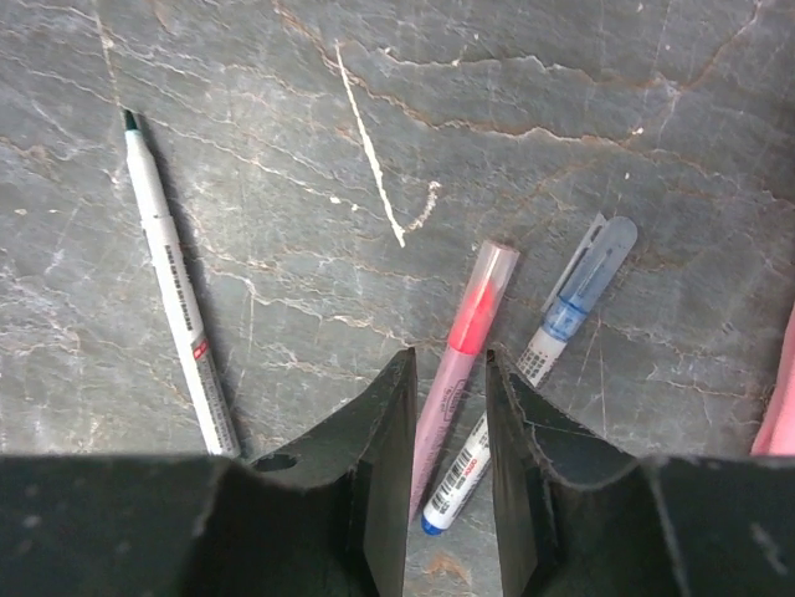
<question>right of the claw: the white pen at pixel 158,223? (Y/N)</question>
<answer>N</answer>
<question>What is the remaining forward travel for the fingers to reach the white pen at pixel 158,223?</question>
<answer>2.1 inches</answer>
